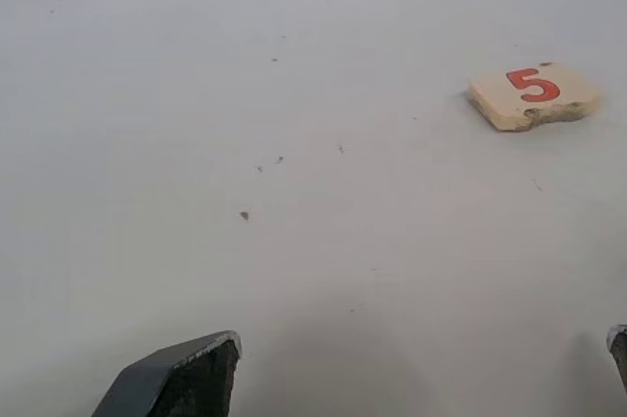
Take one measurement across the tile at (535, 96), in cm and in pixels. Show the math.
Actual size ≈ 3.9 cm
Opposite edges: (478, 108), (590, 85)
Size in the image = √((590 − 478)² + (108 − 85)²) = 114 px
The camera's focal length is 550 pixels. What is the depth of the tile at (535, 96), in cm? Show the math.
Distance = focal length × actual size / size in the image = 550 × 3.9 / 114 = 18.8 cm
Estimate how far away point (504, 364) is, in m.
0.114
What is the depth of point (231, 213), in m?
0.150
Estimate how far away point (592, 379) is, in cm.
11.0
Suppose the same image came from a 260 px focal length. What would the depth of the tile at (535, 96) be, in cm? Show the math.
Distance = focal length × actual size / size in the image = 260 × 3.9 / 114 = 8.9 cm
